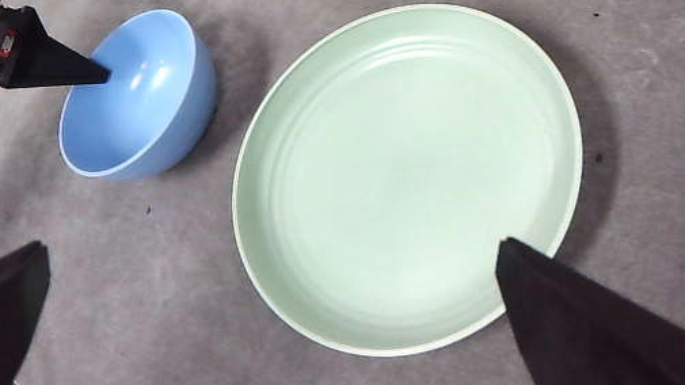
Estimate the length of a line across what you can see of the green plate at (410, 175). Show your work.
True span: about 19.4 cm
Edges: (282, 320), (528, 38)
Span in pixels = sqrt((528 - 282)^2 + (320 - 38)^2) = 374 px
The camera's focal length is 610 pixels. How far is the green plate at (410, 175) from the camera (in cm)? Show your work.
Distance from the camera = focal length * true span / span in pixels = 610 * 19.4 / 374 = 31.6 cm
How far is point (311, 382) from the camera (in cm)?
32.8
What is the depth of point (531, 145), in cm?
31.3
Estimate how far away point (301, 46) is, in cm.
43.7
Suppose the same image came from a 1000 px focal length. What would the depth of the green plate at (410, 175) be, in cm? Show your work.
Distance from the camera = focal length * true span / span in pixels = 1000 * 19.4 / 374 = 51.9 cm
